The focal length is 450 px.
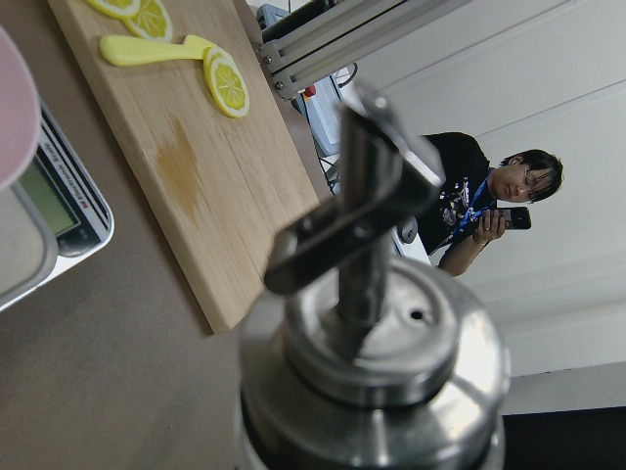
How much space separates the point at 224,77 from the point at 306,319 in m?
0.34

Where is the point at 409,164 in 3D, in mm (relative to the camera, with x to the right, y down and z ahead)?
(23, -17, 108)

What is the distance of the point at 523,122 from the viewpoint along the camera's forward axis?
226.8 centimetres

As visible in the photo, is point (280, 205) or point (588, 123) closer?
point (280, 205)

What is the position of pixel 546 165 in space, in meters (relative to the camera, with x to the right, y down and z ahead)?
(0.888, -0.259, 1.730)

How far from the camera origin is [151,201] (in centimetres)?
33.0

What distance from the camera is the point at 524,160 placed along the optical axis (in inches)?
70.06

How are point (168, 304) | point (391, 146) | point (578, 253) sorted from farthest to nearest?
point (578, 253) → point (168, 304) → point (391, 146)

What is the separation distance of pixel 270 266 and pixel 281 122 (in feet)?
1.35

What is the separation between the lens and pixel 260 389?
0.14 m

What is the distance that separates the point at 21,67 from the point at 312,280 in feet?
0.37

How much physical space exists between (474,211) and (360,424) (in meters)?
1.79

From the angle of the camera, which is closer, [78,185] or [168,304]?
[78,185]

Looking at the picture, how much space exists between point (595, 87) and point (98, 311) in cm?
245.1

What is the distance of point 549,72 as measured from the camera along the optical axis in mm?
2153

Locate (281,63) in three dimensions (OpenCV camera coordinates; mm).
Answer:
(-40, -206, 547)

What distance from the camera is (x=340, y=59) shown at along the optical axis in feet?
1.73

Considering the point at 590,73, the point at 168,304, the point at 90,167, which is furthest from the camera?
the point at 590,73

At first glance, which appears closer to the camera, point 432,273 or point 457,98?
point 432,273

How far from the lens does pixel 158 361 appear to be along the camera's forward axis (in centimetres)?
30.1

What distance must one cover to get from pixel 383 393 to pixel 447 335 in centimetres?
2.8

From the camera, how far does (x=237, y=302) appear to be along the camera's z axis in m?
0.36

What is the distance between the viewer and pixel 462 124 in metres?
2.37
